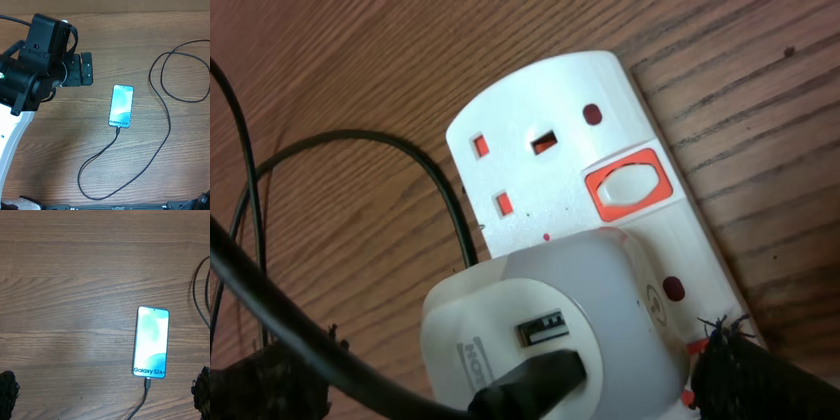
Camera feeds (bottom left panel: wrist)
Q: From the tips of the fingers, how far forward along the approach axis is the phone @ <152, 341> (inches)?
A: about 11.5 in
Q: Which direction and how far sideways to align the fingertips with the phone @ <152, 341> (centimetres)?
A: right by 9.7 cm
